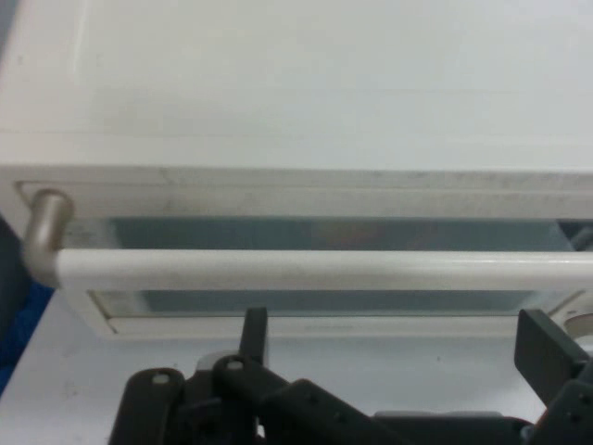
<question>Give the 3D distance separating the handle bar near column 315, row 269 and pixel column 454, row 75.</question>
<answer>Approximately 14.6 cm.</answer>
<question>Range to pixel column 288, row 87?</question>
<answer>Approximately 32.5 cm.</answer>
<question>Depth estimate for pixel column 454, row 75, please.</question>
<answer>Approximately 33.5 cm.</answer>
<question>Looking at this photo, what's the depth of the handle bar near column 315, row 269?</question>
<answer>Approximately 29.1 cm.</answer>
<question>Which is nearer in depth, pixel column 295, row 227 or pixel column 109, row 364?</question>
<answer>Pixel column 295, row 227.</answer>
